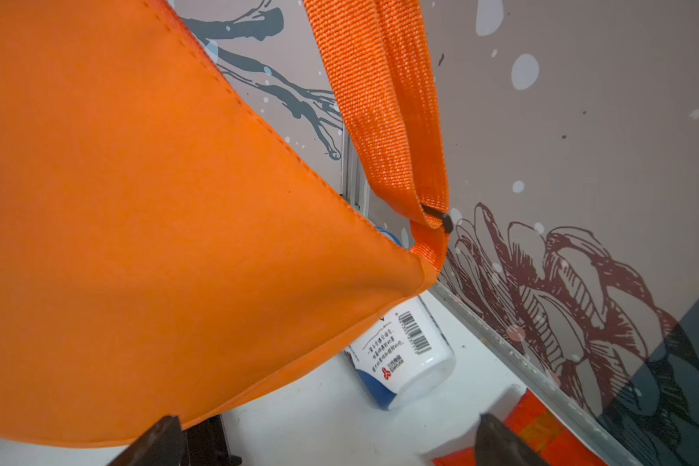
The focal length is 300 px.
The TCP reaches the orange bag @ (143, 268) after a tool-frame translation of 0.066 meters to the left, 0.038 meters up and 0.030 meters forward.
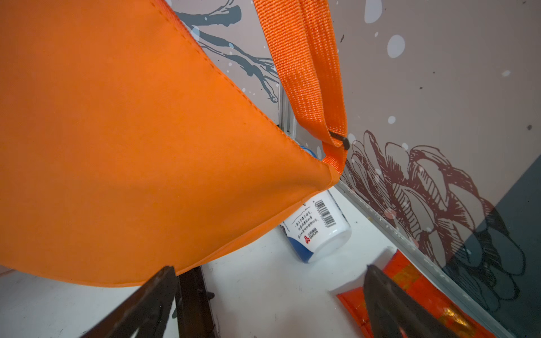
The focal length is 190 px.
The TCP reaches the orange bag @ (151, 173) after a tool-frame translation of 0.067 meters to the left, 0.038 meters up and 0.030 meters forward.
